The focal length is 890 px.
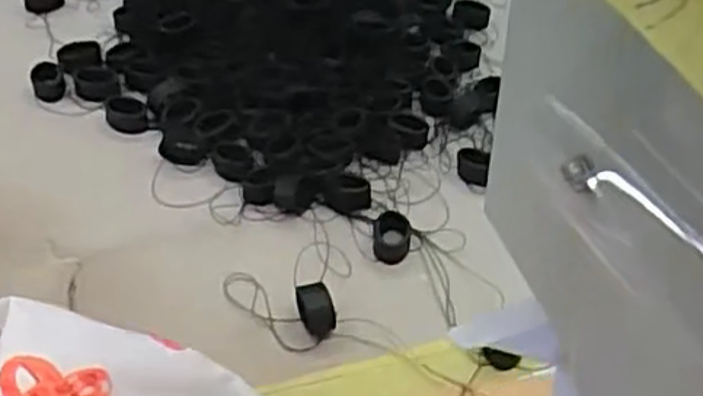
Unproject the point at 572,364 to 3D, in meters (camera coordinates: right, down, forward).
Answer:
(0.048, 0.036, 0.189)

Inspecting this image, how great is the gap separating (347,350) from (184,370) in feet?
0.296

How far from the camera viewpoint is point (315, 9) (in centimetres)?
49.2

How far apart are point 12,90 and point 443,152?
0.664 ft

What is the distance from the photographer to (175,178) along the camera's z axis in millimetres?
391

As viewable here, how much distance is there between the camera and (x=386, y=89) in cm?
43.3

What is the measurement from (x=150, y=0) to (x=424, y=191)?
19.8cm

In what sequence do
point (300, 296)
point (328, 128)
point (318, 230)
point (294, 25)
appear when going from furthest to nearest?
point (294, 25)
point (328, 128)
point (318, 230)
point (300, 296)

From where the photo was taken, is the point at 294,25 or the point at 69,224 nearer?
the point at 69,224

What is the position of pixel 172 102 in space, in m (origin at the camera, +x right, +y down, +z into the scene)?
(-0.083, -0.044, 0.419)

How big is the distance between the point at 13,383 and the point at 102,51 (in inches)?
10.65

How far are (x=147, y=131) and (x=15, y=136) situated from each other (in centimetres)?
5.9

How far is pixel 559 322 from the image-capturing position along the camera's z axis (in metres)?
0.189

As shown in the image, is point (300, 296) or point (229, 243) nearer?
point (300, 296)

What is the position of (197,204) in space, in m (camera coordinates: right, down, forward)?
(-0.064, 0.003, 0.376)

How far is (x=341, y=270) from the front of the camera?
0.345m

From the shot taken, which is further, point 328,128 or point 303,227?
point 328,128

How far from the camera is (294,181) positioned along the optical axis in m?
0.373

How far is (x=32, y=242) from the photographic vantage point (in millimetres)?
355

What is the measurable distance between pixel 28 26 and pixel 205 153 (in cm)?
14.5

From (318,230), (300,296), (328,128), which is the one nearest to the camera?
(300,296)

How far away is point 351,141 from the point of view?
0.402 m

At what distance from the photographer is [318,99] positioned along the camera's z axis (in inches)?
16.69
